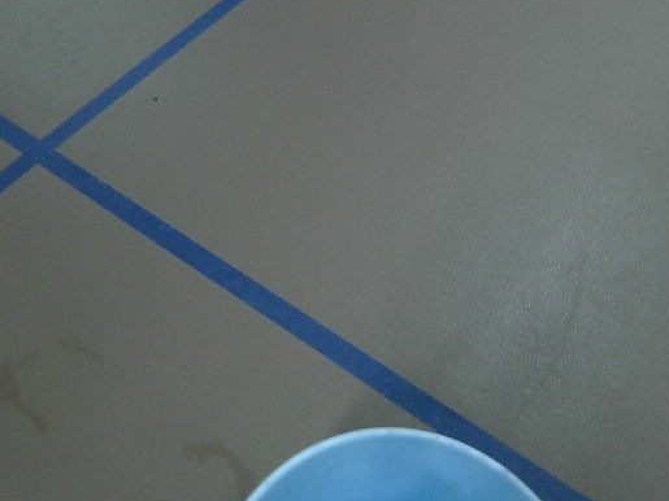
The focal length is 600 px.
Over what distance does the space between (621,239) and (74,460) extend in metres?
0.231

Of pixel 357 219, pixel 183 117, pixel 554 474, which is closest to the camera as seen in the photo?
pixel 554 474

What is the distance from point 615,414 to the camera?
0.702 ft

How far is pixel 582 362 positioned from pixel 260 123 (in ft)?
0.583

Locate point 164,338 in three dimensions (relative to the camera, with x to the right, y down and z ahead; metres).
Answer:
(-0.066, 0.034, 0.231)

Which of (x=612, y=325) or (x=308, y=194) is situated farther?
(x=308, y=194)

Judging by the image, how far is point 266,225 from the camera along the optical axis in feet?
0.849

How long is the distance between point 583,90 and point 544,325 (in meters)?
0.134

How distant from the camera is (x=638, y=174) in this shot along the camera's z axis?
10.69 inches

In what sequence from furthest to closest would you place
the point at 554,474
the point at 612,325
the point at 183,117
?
the point at 183,117 → the point at 612,325 → the point at 554,474

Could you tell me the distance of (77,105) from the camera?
0.975 feet

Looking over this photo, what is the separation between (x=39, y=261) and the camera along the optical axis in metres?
0.250

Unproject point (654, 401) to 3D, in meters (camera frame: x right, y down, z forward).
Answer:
(0.116, 0.055, 0.217)

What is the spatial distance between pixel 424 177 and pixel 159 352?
137mm

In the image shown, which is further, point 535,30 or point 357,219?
point 535,30

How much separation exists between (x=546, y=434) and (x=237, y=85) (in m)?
0.215

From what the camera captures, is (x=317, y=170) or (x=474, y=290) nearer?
(x=474, y=290)

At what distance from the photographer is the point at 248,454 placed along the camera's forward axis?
0.207m

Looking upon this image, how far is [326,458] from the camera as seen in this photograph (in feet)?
0.461

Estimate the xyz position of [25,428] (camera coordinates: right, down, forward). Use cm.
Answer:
(-11.1, 6.4, 21.3)

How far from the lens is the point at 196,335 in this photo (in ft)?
0.760

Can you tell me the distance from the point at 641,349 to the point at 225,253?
0.168 m

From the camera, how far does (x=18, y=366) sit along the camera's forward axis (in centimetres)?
22.5
